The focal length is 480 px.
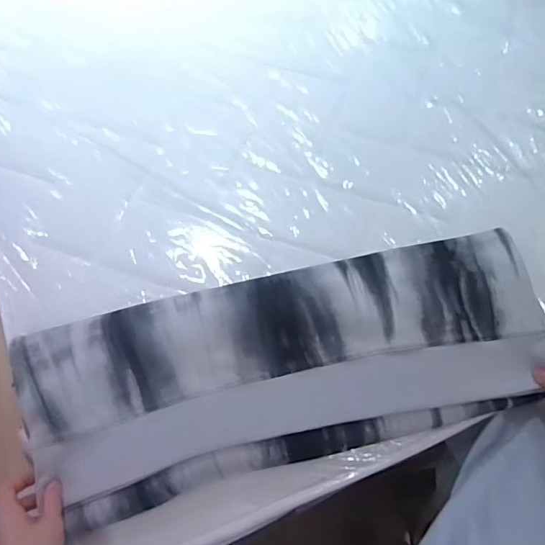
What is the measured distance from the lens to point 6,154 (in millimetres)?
695

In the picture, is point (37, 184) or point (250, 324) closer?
point (250, 324)

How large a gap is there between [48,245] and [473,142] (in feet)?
2.06

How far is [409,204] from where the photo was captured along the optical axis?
2.226ft

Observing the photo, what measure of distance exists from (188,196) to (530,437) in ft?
1.71

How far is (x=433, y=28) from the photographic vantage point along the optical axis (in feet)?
2.80

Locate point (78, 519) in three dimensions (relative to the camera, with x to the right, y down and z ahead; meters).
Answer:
(-0.191, 0.242, 0.456)

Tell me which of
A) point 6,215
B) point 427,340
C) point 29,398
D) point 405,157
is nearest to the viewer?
point 29,398

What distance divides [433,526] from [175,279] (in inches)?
16.36

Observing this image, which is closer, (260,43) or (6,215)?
(6,215)

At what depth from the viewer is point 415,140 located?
729mm

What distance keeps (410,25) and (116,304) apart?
27.34 inches

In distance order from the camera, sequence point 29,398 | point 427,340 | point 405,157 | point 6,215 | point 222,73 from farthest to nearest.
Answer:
1. point 222,73
2. point 405,157
3. point 6,215
4. point 427,340
5. point 29,398

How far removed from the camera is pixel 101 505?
0.46 metres

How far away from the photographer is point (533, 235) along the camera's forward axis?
649 millimetres

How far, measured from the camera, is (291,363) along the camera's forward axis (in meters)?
0.52

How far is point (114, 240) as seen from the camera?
627 mm

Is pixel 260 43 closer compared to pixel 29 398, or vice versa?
pixel 29 398

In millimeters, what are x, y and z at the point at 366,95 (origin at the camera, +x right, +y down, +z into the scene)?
(147, -277, 766)

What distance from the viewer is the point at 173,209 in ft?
2.13

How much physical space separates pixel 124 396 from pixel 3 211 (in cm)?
33.1

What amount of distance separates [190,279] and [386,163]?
335mm

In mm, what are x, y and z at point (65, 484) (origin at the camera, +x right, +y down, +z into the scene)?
(-210, 216, 474)
